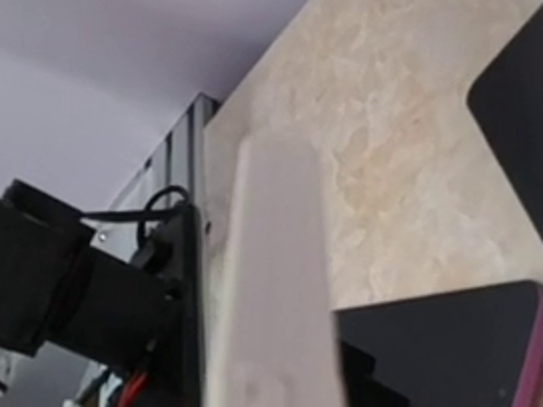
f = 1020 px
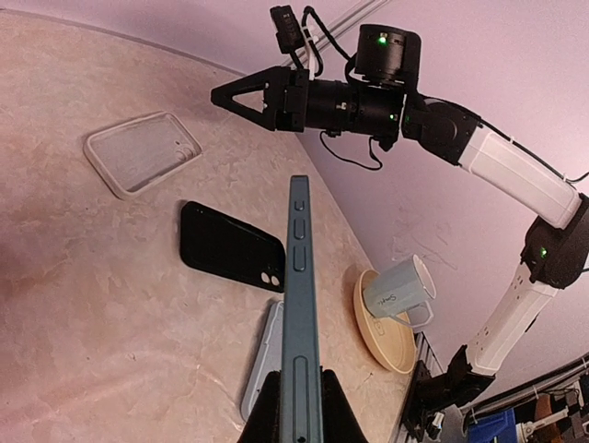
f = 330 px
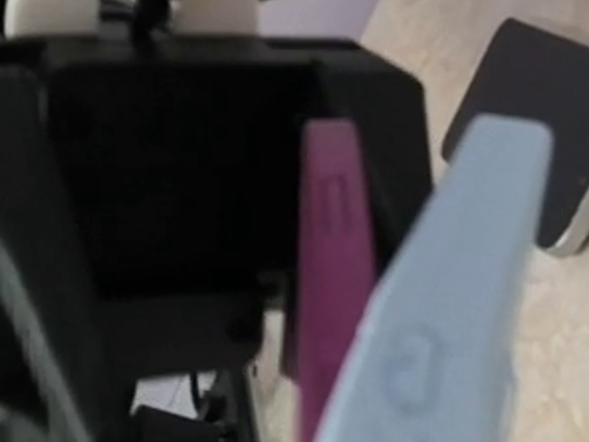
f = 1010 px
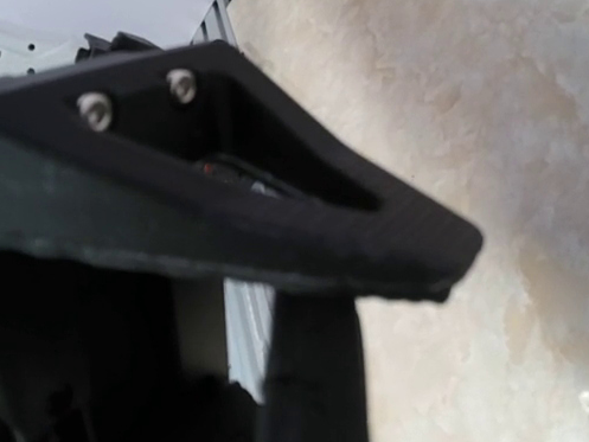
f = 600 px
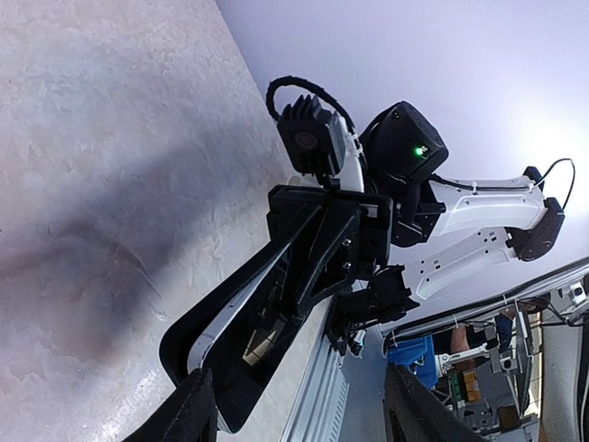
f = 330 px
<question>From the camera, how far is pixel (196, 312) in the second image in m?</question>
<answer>0.277 m.</answer>
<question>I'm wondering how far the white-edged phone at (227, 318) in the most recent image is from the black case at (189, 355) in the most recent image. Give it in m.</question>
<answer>0.023 m.</answer>
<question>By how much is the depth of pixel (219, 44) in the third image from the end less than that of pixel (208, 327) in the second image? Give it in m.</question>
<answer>0.082 m.</answer>
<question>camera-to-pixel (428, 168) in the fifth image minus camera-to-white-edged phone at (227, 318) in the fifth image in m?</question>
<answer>0.156 m.</answer>
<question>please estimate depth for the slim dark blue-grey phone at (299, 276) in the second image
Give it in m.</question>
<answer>0.088 m.</answer>
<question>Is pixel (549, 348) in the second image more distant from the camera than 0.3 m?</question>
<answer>Yes.</answer>
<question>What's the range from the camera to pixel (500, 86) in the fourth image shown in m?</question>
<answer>0.289 m.</answer>
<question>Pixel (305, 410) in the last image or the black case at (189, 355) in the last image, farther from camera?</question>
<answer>Pixel (305, 410) in the last image.</answer>
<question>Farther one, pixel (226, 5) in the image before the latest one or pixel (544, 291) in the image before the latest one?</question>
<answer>Pixel (226, 5) in the image before the latest one.</answer>
